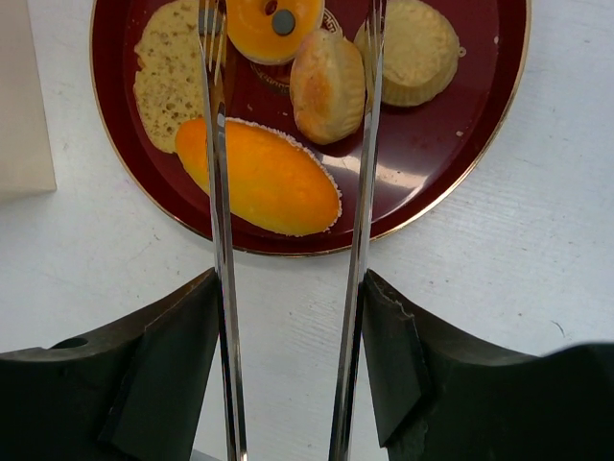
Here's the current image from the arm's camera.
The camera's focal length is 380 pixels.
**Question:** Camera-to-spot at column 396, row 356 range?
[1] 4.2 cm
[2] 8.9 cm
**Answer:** [2] 8.9 cm

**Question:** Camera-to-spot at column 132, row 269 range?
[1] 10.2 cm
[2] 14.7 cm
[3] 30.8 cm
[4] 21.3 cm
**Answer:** [3] 30.8 cm

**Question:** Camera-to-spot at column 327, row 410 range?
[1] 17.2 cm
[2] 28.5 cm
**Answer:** [2] 28.5 cm

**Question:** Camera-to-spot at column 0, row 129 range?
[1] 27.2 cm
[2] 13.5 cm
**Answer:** [1] 27.2 cm

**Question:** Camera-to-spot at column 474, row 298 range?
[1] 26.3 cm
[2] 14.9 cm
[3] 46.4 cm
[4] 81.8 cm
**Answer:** [1] 26.3 cm

